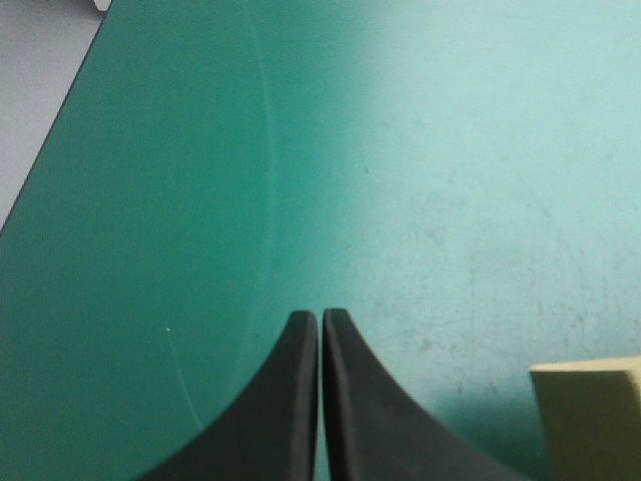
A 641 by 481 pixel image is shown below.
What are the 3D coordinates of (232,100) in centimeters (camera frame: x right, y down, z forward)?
(-6.9, -9.5, 41.1)

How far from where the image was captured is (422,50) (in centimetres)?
44.3

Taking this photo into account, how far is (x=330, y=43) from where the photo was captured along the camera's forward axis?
1.449 ft

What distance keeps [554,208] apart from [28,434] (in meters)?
0.393

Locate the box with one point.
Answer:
[591, 422]

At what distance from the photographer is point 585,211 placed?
385 mm

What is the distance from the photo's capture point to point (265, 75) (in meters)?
0.424

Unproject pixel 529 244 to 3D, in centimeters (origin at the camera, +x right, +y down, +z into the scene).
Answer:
(16.0, 2.2, 37.4)

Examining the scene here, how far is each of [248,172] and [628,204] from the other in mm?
295

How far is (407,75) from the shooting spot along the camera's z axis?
431 mm

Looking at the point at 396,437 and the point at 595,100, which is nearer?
the point at 396,437

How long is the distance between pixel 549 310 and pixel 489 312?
0.142 ft

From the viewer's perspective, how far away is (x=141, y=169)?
0.384m

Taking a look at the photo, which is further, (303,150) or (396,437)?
(303,150)

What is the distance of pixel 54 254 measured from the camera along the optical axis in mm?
354

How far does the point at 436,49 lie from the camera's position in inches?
17.49

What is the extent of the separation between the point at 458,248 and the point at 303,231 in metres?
0.116
